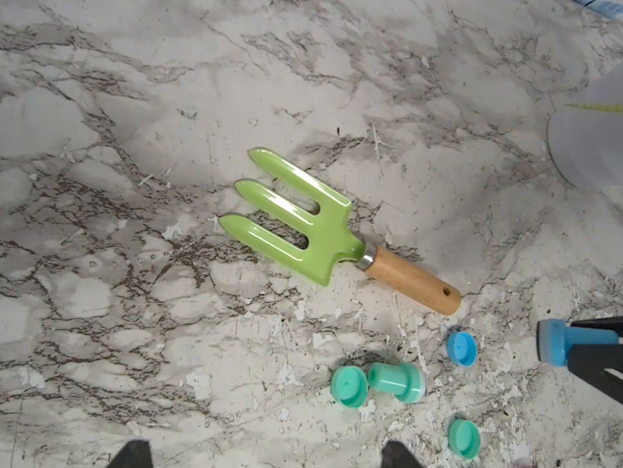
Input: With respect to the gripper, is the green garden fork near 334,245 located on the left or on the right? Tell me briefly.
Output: That's right.
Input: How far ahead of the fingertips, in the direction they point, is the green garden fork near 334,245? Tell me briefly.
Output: The green garden fork near 334,245: 182 mm.
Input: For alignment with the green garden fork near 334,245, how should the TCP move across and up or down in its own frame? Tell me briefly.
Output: Move 55 mm right and 35 mm down.
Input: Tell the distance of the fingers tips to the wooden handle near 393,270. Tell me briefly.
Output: Estimated at 201 mm.
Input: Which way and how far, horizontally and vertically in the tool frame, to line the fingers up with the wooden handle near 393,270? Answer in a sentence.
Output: It's 96 mm right and 48 mm down in the gripper's frame.
